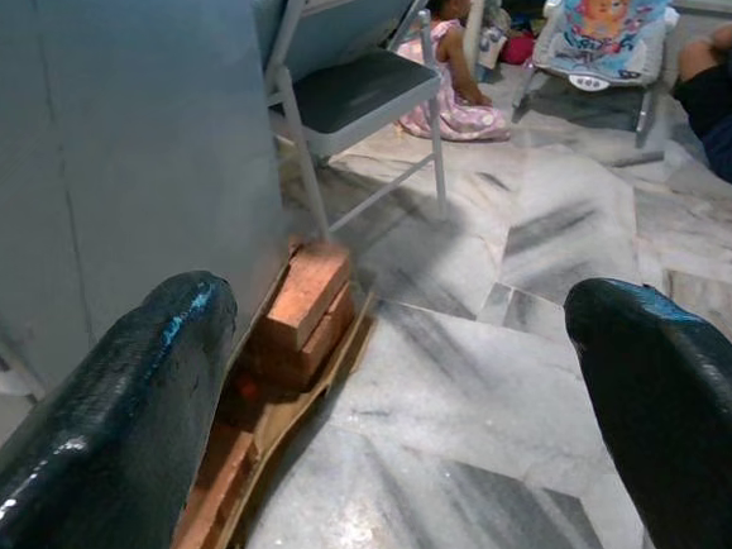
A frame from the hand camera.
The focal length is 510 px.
- depth of pixel (94, 354): 6.6 cm
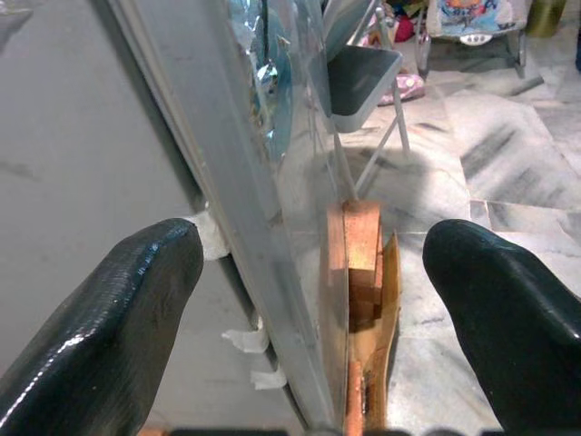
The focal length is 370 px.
- depth of pixel (539, 358): 6.2 cm
